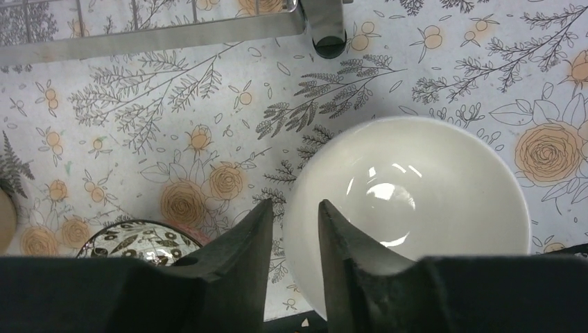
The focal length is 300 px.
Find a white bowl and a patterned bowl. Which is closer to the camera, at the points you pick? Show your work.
White bowl: at (421, 185), depth ≈ 18.9 cm
Patterned bowl: at (143, 239), depth ≈ 21.9 cm
Comparison: 18.9 < 21.9
Closer to the camera: white bowl
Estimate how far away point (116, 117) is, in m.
0.239
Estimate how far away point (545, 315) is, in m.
0.030
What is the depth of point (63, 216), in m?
0.256
